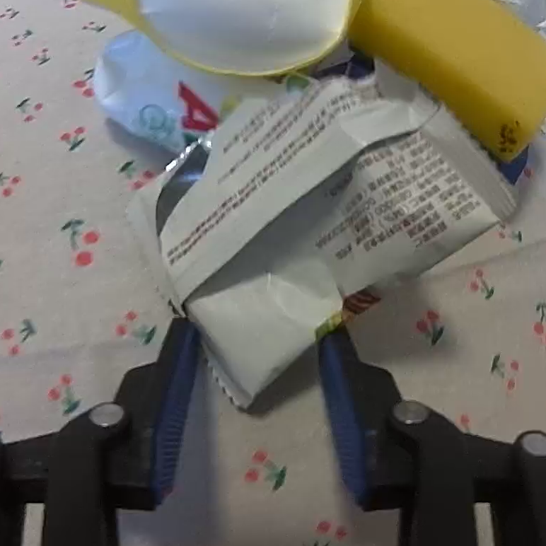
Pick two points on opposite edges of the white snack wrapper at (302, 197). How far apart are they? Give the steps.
Real size ~ 6.0 cm
Opposite edges: (237, 107), (367, 287)
Apparent size = sqrt((367 - 237)**2 + (287 - 107)**2) = 222 px
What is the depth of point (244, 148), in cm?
11.3
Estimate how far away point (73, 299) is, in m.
0.132
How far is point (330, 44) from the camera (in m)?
0.132
